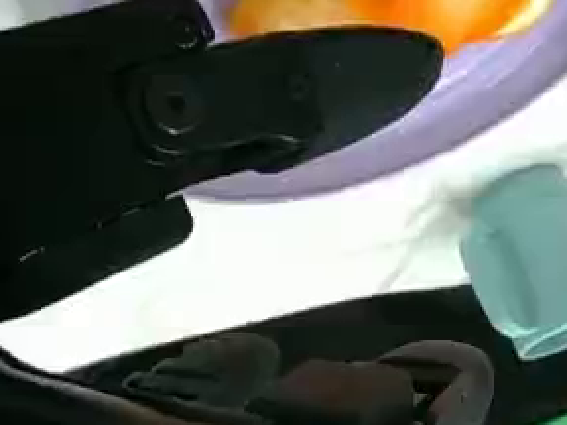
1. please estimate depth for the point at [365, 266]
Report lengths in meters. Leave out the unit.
0.538
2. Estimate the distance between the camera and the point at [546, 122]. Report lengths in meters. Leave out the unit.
0.415
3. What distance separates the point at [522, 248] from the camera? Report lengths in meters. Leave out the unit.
0.439
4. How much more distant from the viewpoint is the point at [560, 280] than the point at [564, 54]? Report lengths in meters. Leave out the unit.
0.123
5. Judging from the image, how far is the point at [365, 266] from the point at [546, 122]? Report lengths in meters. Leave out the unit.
0.173
